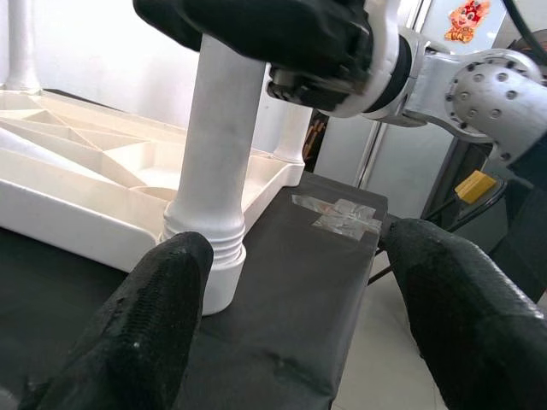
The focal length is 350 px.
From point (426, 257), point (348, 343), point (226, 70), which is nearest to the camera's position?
point (426, 257)

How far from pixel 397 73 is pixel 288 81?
0.245 ft

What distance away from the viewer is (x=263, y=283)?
0.305 m

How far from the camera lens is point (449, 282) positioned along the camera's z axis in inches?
2.73

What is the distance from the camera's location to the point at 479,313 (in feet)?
0.200

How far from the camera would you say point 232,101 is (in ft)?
0.642

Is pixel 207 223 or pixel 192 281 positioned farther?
pixel 207 223

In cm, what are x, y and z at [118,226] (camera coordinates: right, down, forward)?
(-11.2, 1.6, 24.5)

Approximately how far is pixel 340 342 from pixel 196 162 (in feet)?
0.551

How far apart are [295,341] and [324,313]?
0.149ft

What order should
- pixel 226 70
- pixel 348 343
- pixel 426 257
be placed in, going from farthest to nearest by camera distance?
pixel 348 343
pixel 226 70
pixel 426 257

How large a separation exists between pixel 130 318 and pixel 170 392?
0.019m

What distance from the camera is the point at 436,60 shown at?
0.233m

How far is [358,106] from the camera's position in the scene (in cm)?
21.8

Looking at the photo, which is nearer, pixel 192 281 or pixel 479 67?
pixel 192 281

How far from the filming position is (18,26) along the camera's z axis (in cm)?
50.9

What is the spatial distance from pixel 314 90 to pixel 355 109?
33mm

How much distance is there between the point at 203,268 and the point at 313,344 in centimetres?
17.9

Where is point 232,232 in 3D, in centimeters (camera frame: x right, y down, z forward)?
(-3.0, 1.9, 23.5)

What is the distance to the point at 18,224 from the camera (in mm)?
264

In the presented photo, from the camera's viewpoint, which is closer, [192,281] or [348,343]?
[192,281]

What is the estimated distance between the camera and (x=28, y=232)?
265mm

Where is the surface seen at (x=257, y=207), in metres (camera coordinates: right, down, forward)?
(-0.021, 0.003, 0.380)
